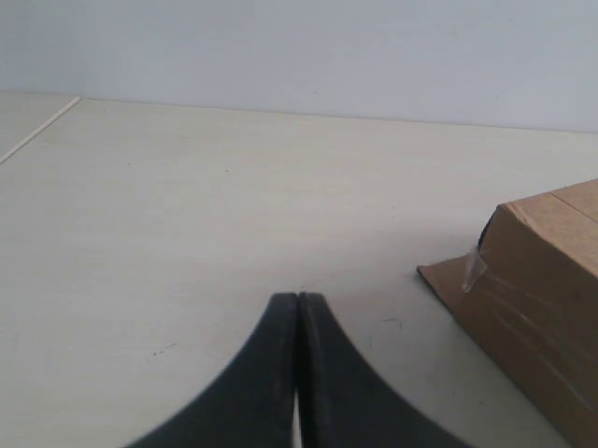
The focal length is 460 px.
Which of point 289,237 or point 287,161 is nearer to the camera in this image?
point 289,237

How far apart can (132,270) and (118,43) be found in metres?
0.366

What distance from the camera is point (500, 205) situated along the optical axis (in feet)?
0.957

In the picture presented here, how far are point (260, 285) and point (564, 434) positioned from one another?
0.730 feet

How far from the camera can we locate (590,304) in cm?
24.6

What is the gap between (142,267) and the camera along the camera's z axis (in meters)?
0.381

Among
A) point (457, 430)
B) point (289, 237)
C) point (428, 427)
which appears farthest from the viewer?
point (289, 237)

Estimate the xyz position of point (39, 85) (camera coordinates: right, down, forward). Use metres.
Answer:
(-0.361, -0.165, 0.652)

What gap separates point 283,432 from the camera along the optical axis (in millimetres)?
61

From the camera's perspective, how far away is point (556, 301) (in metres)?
0.264

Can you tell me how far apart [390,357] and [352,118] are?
0.409 m

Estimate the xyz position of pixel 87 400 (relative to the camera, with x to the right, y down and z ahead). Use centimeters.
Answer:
(-12.8, 12.0, 28.3)

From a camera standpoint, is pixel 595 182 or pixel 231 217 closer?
pixel 595 182

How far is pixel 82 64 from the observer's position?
24.80 inches

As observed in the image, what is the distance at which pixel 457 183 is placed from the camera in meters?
0.519

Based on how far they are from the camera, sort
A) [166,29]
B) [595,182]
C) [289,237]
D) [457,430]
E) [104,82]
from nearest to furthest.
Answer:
[457,430], [595,182], [289,237], [166,29], [104,82]

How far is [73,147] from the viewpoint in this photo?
544 millimetres

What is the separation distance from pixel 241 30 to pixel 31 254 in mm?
367

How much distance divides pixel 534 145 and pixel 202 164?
1.419ft

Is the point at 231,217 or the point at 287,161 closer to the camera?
the point at 231,217

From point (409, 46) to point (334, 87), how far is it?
4.32 inches

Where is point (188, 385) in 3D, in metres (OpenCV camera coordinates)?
(-0.069, 0.116, 0.294)

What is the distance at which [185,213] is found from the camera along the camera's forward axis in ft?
1.464
